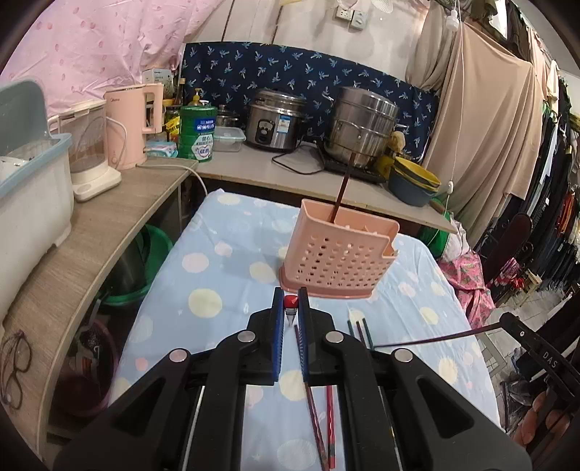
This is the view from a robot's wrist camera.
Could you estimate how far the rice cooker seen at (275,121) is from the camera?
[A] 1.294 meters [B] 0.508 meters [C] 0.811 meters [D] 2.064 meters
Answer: [C]
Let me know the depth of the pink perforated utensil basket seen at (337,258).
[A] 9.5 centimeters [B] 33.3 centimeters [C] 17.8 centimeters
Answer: [B]
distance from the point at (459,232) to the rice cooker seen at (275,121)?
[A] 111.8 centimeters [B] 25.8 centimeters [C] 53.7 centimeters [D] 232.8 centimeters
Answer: [A]
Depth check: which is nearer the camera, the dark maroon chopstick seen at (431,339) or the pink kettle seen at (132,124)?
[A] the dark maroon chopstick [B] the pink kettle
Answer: [A]
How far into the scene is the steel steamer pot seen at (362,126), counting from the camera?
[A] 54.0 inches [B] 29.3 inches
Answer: [B]
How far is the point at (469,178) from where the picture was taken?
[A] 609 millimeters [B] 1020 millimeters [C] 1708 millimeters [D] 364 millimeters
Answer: [B]
